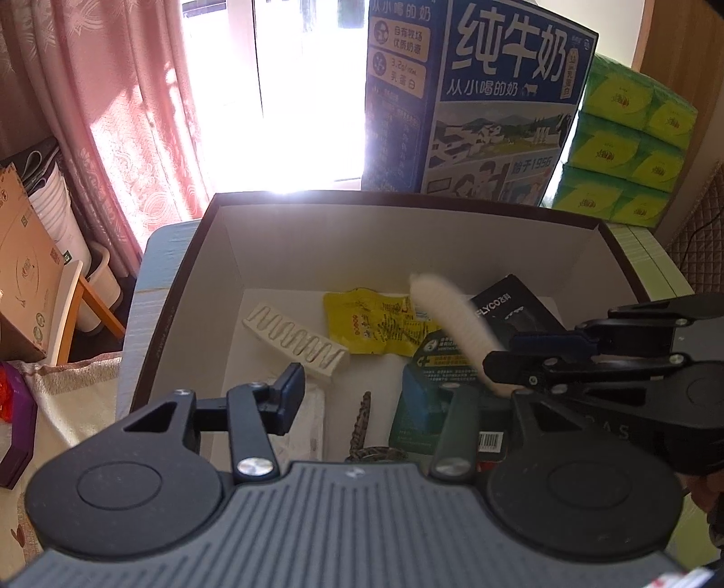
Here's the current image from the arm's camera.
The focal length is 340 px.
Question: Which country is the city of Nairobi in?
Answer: Kenya

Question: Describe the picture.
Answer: A black gripper reaches over an open box of small items, with a second black gripper at the right and a blue carton, green packs and a bright curtained window behind.

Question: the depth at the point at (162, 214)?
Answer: About 47.7 inches.

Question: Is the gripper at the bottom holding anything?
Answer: No, its jaws are open and it does not appear to be holding anything.

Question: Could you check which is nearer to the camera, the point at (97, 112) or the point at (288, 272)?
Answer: The point at (288, 272).

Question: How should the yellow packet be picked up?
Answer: Pinch it gently by an edge so the soft packaging isn't crushed or torn.

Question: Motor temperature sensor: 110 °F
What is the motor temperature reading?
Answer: 110 °F

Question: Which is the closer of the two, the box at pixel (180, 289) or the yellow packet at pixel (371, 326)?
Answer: The box.

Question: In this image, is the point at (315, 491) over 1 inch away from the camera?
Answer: Yes.

